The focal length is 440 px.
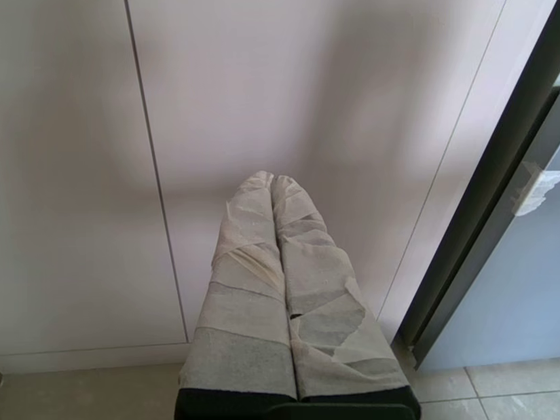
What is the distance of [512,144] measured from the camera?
29.30 inches

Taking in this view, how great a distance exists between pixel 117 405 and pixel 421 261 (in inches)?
30.42

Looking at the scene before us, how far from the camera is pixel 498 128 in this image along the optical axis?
0.764 m

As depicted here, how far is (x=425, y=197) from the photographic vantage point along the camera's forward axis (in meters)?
0.821

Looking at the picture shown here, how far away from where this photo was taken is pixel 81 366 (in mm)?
1055

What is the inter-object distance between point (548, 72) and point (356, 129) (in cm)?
26.6

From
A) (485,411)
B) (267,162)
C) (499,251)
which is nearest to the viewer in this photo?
(267,162)

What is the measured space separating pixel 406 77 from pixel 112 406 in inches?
37.55

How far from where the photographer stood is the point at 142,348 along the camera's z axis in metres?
1.040

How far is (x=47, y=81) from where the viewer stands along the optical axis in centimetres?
54.1

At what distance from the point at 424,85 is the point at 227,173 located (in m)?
0.310

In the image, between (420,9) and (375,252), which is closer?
(420,9)

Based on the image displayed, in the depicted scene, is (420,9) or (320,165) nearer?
(420,9)

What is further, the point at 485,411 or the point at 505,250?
the point at 485,411

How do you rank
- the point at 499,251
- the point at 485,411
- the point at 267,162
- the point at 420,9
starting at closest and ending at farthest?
the point at 420,9 < the point at 267,162 < the point at 499,251 < the point at 485,411

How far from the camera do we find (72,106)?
0.573m

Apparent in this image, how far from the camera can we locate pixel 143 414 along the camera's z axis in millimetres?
1029

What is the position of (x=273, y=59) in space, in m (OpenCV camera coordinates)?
(-0.012, -0.195, 0.581)

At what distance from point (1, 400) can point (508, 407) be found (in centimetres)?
122.6

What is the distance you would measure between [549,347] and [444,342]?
0.301 meters

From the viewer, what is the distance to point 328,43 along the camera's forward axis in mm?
580

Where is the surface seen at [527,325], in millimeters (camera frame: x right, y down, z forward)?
(539, 254, 1054)

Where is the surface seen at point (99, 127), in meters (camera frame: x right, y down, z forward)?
(-0.254, -0.116, 0.601)
